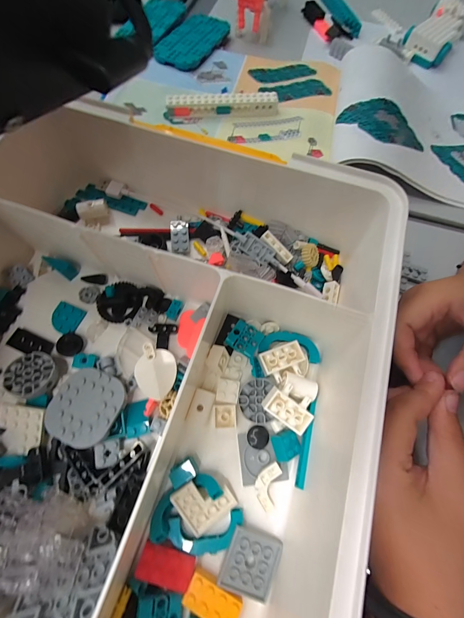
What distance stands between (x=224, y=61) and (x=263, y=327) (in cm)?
38.0

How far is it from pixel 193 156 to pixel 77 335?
170 millimetres

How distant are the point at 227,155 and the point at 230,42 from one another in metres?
0.340

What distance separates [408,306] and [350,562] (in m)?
0.153

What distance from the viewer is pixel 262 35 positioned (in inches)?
15.96

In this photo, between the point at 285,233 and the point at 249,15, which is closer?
the point at 285,233

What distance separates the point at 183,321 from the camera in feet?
0.722

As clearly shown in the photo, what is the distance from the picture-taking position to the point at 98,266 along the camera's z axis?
230mm

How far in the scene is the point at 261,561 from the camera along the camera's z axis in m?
0.162

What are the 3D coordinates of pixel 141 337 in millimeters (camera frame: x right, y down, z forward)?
(-72, 23, 213)

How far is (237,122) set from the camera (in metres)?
0.317

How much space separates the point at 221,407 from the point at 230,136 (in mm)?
295

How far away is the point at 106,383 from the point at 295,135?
326mm

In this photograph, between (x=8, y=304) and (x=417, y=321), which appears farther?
(x=8, y=304)

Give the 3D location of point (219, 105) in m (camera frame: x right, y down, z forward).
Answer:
(-0.015, -0.235, 0.307)

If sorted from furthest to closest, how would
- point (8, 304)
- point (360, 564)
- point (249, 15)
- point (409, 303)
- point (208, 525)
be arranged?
point (249, 15) > point (8, 304) > point (409, 303) > point (208, 525) > point (360, 564)

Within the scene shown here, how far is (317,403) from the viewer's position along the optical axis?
19.0 centimetres

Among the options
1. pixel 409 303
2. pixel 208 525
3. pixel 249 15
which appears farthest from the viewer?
pixel 249 15

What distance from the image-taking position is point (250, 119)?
31.8 centimetres

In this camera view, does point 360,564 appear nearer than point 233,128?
Yes

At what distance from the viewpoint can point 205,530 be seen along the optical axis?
0.554ft

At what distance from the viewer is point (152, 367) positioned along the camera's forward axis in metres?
0.193

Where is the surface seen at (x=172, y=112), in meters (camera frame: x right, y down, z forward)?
(-0.069, -0.227, 0.309)
